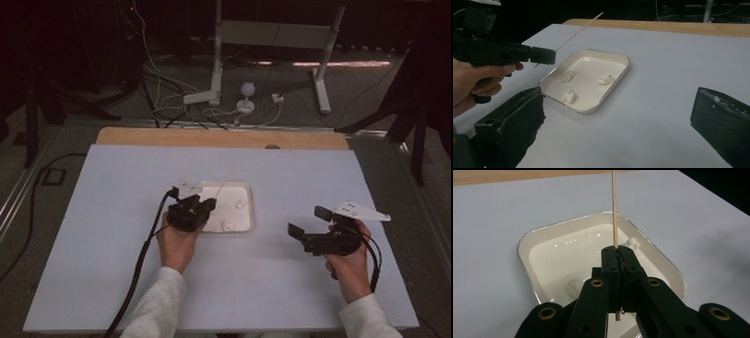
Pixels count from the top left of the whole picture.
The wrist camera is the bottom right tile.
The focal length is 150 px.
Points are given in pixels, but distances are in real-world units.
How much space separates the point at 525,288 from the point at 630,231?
152mm

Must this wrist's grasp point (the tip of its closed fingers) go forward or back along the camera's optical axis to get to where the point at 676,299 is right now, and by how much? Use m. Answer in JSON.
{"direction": "back", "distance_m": 0.051}

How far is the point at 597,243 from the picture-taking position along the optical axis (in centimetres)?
20.6

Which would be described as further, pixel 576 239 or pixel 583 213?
pixel 583 213

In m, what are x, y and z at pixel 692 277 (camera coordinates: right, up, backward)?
(0.124, -0.032, -0.206)

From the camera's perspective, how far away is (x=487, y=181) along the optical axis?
0.272 m

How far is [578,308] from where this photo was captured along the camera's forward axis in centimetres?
5.7

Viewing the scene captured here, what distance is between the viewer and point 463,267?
0.500 ft

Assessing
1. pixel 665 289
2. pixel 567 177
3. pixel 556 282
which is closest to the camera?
pixel 665 289

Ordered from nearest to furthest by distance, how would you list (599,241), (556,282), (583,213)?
1. (556,282)
2. (599,241)
3. (583,213)

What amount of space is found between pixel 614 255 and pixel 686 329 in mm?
57

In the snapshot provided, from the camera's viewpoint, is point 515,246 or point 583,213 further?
point 583,213

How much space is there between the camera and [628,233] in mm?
221

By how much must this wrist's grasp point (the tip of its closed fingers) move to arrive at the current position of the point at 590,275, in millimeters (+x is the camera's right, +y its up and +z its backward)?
(-22, -17, -60)

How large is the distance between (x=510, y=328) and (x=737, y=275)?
29.7cm

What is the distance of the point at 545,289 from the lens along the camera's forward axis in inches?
6.02

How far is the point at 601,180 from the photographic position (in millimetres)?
321

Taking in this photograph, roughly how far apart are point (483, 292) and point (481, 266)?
0.100 feet

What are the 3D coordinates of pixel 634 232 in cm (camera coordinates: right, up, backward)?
(4.6, 3.1, -21.6)

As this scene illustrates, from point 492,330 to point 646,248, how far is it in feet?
0.605

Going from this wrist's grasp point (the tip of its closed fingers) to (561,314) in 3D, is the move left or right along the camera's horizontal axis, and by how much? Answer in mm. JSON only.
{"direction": "left", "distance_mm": 25}

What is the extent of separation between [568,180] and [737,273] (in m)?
0.327

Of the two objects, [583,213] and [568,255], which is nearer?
[568,255]

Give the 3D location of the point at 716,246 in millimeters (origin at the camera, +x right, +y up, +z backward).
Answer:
(198, 14, -260)

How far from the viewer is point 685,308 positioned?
57mm

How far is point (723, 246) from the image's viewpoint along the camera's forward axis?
263 millimetres

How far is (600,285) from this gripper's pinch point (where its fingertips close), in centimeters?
4.4
